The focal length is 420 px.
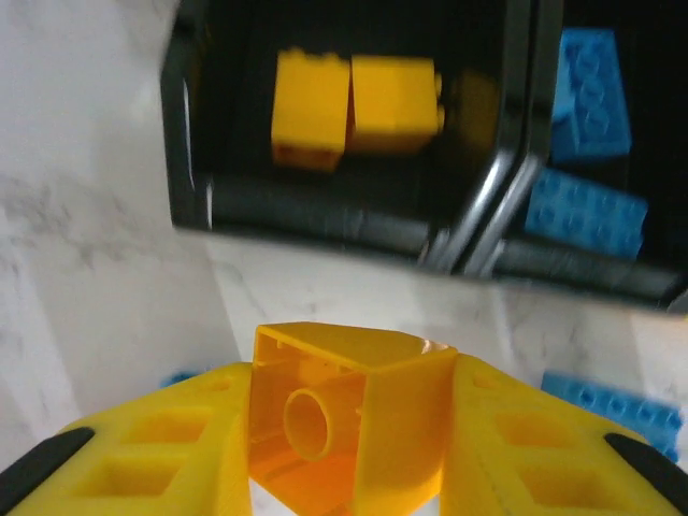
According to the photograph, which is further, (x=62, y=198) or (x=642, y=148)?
(x=642, y=148)

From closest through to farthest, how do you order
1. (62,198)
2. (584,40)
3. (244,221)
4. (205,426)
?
(205,426), (244,221), (62,198), (584,40)

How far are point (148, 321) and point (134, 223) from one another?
0.154 feet

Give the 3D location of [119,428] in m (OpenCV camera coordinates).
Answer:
(-0.035, 0.027, 0.065)

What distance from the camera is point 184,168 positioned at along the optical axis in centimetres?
15.3

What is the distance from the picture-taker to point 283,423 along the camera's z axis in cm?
8.5

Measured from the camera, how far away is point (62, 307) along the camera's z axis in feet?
0.616

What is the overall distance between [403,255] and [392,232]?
0.013m

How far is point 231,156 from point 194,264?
56mm

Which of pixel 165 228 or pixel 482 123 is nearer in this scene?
pixel 482 123

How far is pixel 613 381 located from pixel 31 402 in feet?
0.932

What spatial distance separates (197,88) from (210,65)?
0.018 meters

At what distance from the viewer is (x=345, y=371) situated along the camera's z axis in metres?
0.081

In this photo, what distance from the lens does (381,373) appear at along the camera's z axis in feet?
0.237

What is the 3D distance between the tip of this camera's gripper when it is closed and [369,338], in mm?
12

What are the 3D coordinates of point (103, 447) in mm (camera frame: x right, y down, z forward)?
(-34, 27, 60)

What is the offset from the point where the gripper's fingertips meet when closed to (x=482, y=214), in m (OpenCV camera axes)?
(0.053, -0.046, 0.069)

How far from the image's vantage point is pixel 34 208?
191 millimetres

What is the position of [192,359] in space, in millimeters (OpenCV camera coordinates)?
(-69, 48, 193)

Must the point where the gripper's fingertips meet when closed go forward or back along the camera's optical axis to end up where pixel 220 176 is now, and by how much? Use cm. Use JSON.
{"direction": "forward", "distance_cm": 6.8}

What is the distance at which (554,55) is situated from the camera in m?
0.151

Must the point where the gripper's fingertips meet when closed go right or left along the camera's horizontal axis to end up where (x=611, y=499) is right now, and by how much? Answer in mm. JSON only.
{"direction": "right", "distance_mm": 31}

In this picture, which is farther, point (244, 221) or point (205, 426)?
point (244, 221)

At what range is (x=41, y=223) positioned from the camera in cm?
19.1

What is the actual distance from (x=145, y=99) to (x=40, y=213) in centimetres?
7.3

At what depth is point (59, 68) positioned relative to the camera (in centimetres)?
20.1

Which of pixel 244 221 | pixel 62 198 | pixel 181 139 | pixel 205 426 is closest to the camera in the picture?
pixel 205 426
